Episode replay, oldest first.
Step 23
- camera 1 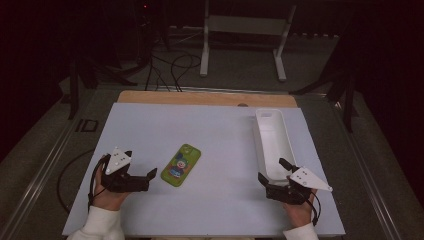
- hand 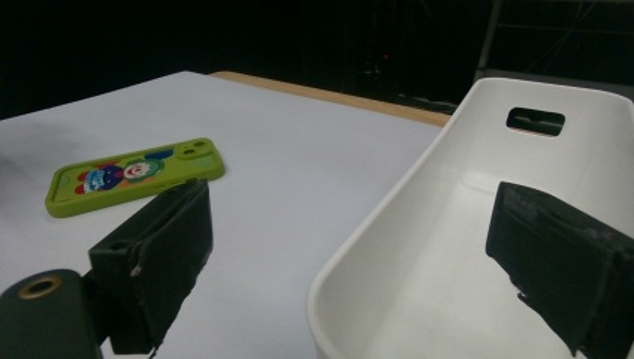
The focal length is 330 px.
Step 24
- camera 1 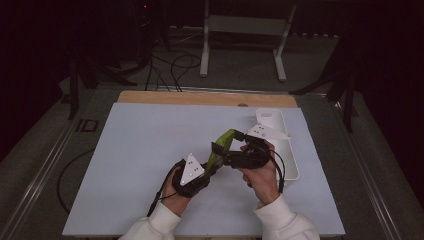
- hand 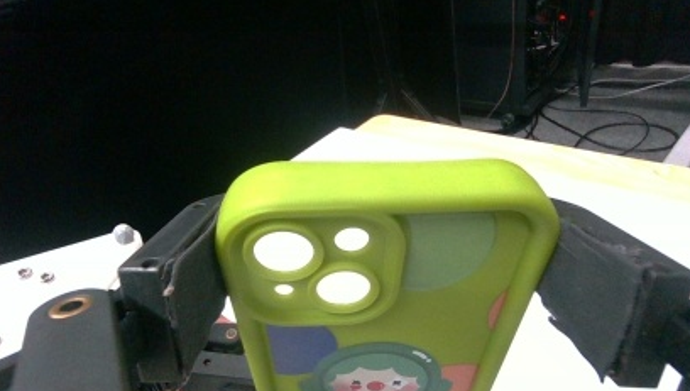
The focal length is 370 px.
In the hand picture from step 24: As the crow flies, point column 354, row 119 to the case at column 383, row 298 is 153.1 cm.
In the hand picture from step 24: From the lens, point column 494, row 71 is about 147.0 cm away.
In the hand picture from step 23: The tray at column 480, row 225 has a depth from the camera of 25.5 cm.
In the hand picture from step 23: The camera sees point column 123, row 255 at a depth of 6.0 cm.
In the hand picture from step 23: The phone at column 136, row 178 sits 30.5 cm from the camera.
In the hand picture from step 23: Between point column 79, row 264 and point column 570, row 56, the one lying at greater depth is point column 570, row 56.
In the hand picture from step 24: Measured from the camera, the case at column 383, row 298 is 8.5 cm away.
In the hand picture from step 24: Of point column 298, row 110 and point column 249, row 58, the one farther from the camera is point column 298, row 110.
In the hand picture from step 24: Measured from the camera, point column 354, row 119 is 157.5 cm away.
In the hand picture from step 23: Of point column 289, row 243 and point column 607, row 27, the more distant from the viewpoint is point column 607, row 27.
